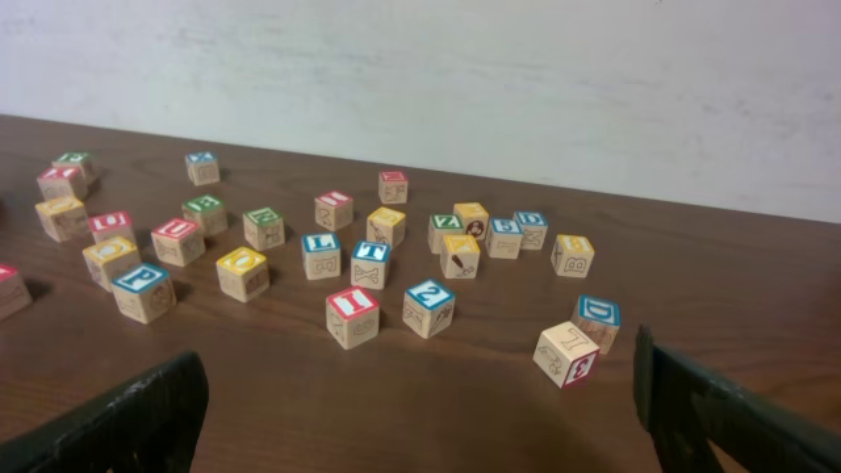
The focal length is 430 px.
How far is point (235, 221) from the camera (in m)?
0.458
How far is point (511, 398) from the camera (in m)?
0.294
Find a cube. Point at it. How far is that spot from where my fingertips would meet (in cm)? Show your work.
Where the fingertips would meet: pixel (415, 391), depth: about 9.5 cm
Cube: pixel (568, 350), depth: about 29.7 cm
Forward = object depth - fingertip depth = 29.7 - 9.5 = 20.2 cm
Right of the fingertips: about 10.6 cm
Down from the fingertips: about 4.6 cm
Straight-line distance = sqrt(forward^2 + right^2 + down^2) = sqrt(20.2^2 + 10.6^2 + 4.6^2) = 23.3 cm
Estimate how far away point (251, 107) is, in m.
0.612
